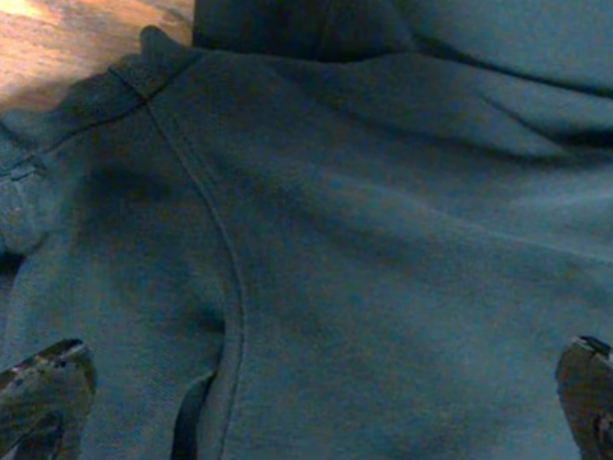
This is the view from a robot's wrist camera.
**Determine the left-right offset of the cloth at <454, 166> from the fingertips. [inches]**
2.1 right

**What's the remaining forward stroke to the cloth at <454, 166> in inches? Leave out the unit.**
4.5

